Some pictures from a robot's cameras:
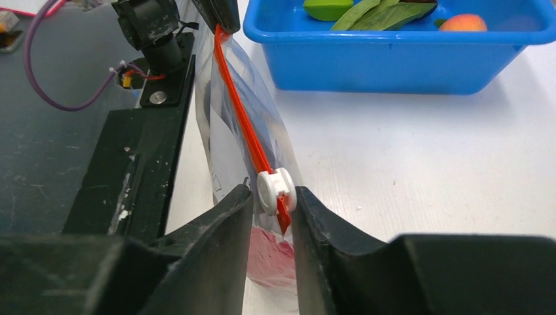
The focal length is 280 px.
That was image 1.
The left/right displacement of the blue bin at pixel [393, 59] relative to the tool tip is 16.3 centimetres right.
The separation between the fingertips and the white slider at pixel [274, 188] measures 2.4 centimetres.
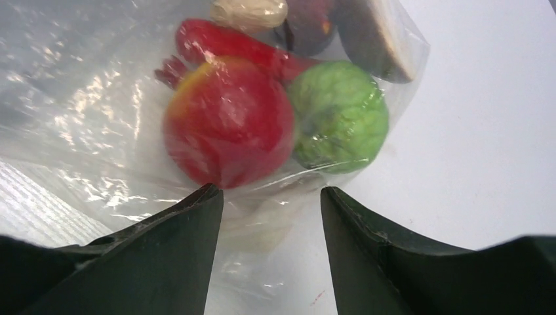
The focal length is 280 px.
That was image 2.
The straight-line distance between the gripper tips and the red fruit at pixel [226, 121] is 4.3 centimetres.
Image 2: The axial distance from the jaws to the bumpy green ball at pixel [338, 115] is 4.7 centimetres.
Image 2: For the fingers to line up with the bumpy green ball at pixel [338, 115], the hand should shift 4.0 centimetres right.
